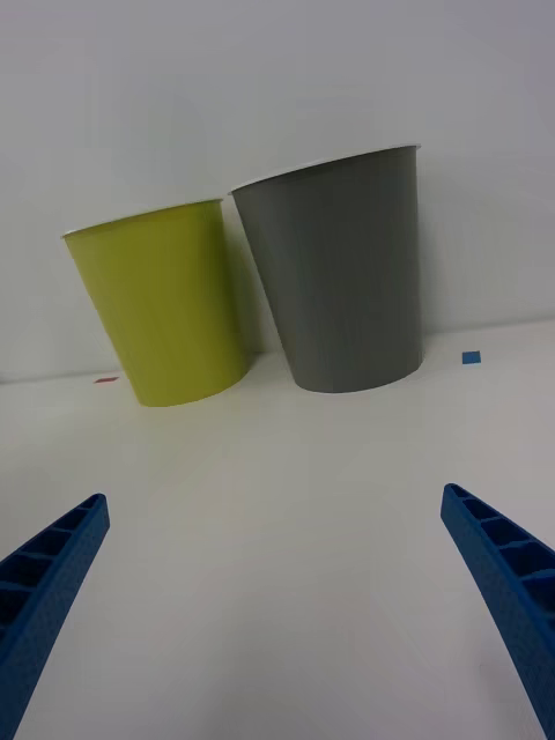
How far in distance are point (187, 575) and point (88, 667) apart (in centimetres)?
7.0

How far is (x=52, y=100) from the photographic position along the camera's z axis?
62.9cm

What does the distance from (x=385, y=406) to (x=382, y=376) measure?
5.3cm

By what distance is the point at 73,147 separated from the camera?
2.131 feet

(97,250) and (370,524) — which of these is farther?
(97,250)

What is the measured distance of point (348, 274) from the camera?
43.8 centimetres

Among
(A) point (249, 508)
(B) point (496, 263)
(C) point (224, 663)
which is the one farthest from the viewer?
(B) point (496, 263)

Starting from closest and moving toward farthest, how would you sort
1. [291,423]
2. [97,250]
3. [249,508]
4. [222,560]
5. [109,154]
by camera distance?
[222,560], [249,508], [291,423], [97,250], [109,154]

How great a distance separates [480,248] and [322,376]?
10.35 inches

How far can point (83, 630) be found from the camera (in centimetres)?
25.8

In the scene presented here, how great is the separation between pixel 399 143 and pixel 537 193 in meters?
0.168

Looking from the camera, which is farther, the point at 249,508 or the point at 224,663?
the point at 249,508

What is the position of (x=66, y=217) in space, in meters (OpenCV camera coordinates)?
(-0.327, -0.239, 0.702)

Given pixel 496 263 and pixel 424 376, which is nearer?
pixel 424 376

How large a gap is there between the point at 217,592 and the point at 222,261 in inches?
15.90

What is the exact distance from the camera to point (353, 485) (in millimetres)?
332

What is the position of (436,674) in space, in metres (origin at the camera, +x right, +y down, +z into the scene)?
(0.069, 0.130, 0.192)

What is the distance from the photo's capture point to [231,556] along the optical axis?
0.949 ft

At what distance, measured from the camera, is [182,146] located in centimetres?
60.5

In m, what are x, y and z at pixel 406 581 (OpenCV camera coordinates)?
(0.070, 0.112, 0.241)

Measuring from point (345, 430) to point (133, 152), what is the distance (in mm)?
493

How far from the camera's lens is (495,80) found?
48.4 centimetres

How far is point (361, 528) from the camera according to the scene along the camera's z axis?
0.287 metres
